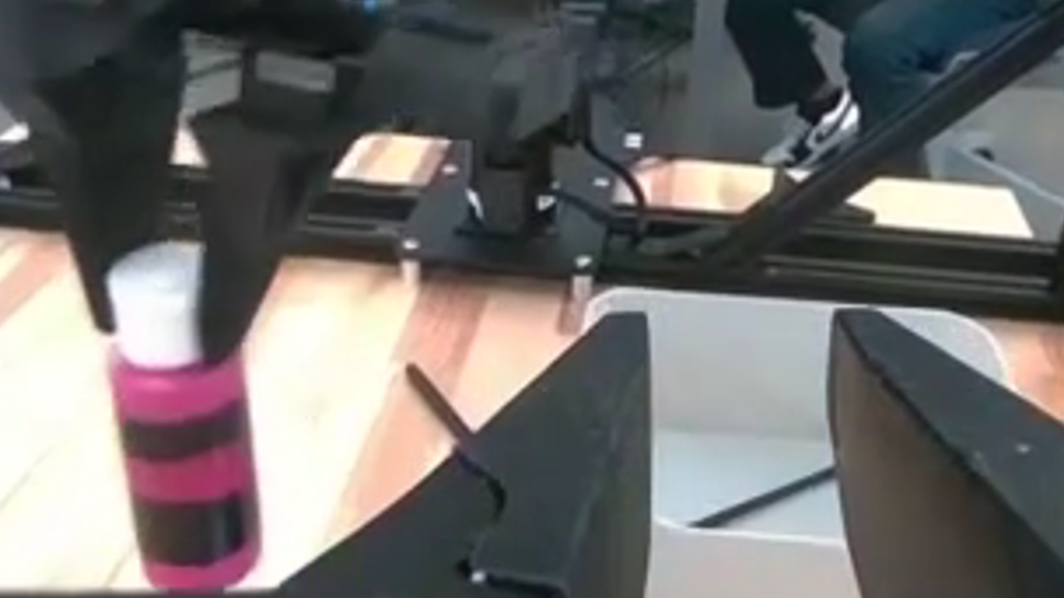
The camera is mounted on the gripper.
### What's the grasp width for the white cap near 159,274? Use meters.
0.021 m

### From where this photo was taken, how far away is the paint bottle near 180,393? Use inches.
11.3 in

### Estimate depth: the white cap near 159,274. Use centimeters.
28.0 cm

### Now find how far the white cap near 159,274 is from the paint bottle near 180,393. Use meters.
0.032 m

